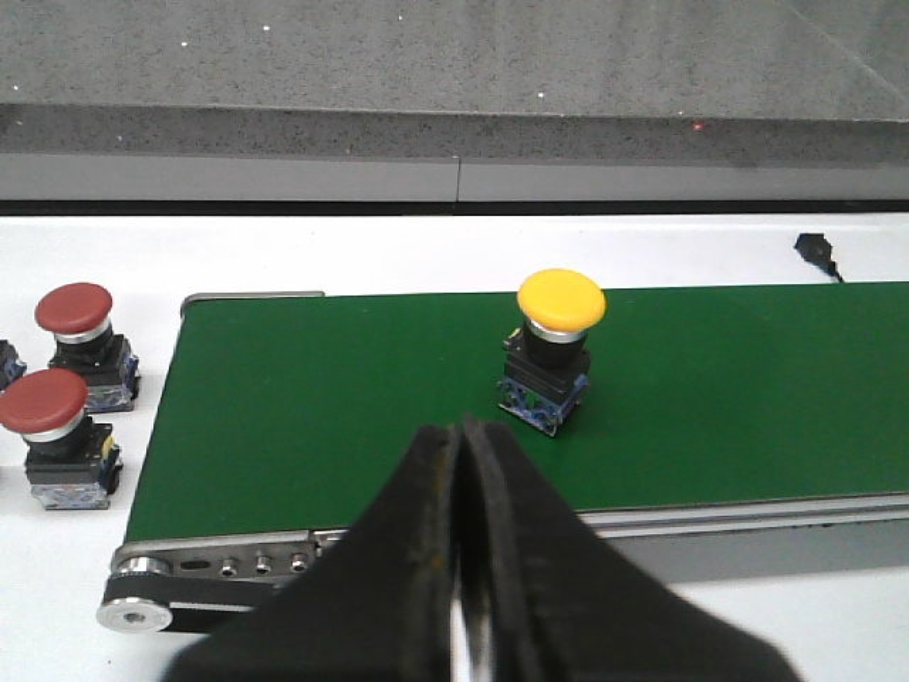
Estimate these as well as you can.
How far into the scene is the red button located at (74,309), counting from the camera in metres? Number only.
Answer:
0.375
Do you know how wide the yellow button located at (560,299) is in metres? Number only.
Answer:
0.037
Find the depth of the yellow button located at (560,299). (in metres) Number only.
Answer:
0.296
What distance separates the small black connector located at (813,247) from the camera in metres? Number only.
Answer:
0.578
